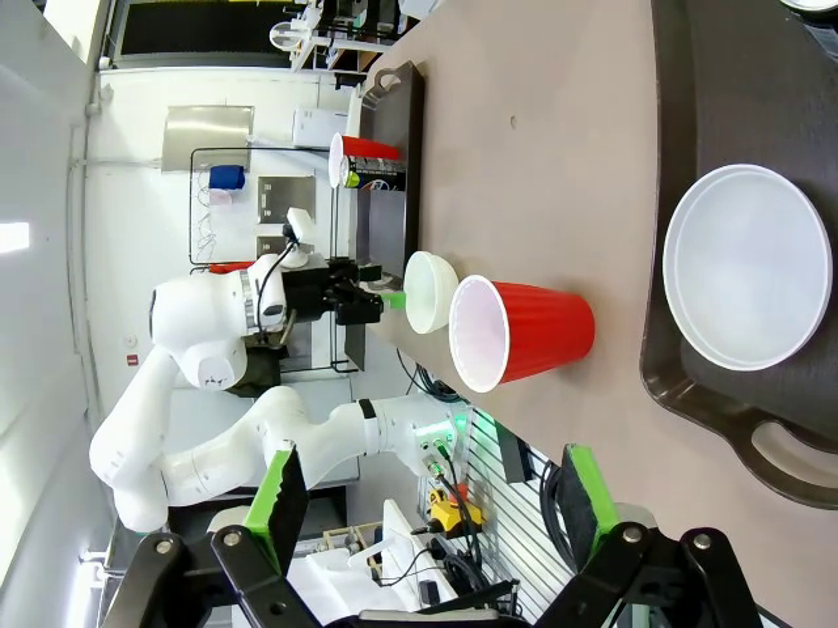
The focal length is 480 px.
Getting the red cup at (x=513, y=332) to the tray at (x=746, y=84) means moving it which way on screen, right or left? right
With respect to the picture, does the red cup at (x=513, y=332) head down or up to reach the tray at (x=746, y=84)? up
